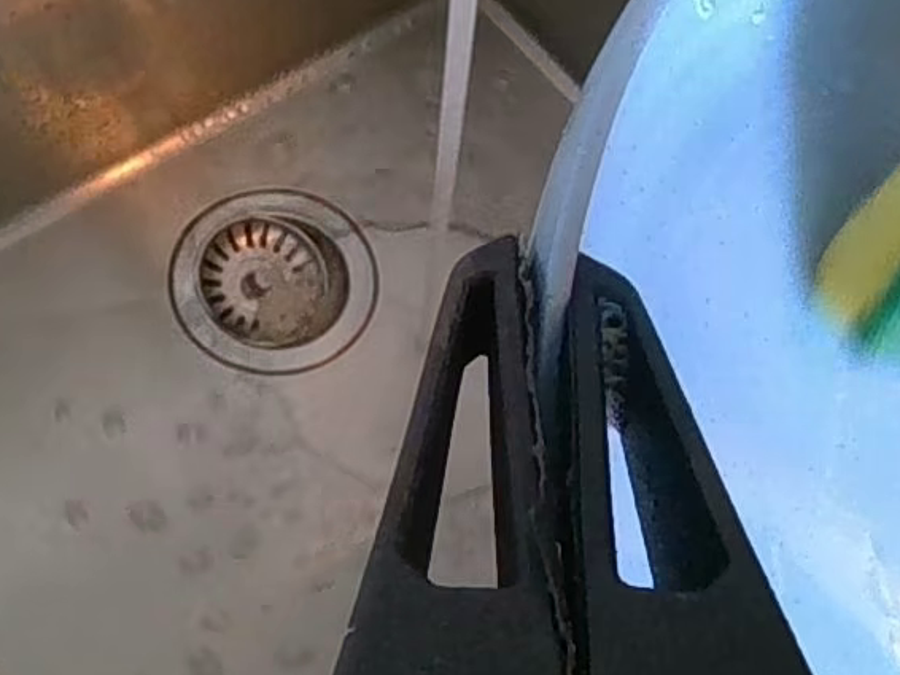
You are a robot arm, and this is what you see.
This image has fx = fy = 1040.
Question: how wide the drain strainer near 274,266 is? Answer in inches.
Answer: 4.7 inches

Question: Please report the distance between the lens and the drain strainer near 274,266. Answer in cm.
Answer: 61.4 centimetres

